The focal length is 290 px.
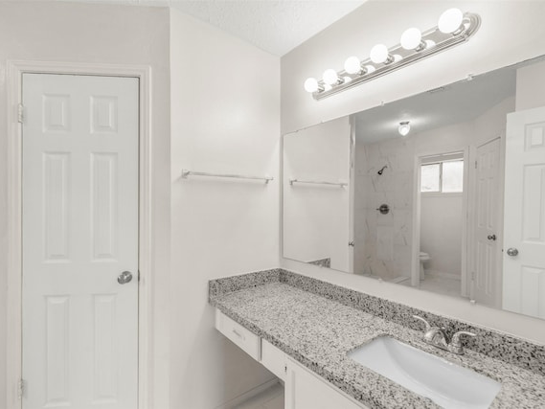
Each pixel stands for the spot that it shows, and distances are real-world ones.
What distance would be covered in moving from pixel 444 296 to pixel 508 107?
0.79m

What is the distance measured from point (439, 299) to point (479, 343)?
21cm

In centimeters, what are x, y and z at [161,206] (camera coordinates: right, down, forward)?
(-62, 1, 160)

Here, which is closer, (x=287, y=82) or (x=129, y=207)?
(x=129, y=207)

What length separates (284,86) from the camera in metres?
2.04

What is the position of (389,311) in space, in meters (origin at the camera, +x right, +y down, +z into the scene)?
(0.57, 0.52, 1.41)

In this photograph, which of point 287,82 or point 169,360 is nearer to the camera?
point 169,360

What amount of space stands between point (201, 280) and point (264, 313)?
0.47 meters

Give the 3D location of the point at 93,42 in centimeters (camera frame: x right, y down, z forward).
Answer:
(-96, -87, 154)

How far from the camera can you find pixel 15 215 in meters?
1.47

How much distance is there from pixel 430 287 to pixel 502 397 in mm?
494

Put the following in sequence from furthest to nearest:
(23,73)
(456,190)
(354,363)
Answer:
(23,73)
(456,190)
(354,363)

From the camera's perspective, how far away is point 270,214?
2.02m

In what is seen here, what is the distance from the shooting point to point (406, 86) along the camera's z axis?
4.51 ft

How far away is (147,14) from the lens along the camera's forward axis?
5.16 ft

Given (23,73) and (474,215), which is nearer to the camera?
(474,215)

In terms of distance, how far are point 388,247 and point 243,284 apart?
3.04 feet

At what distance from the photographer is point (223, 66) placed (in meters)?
1.79

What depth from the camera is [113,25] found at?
5.10 ft

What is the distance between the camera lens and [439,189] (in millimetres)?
1294

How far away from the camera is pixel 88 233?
156 centimetres

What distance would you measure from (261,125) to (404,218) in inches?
43.2

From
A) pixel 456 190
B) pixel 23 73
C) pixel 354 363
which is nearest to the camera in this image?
pixel 354 363
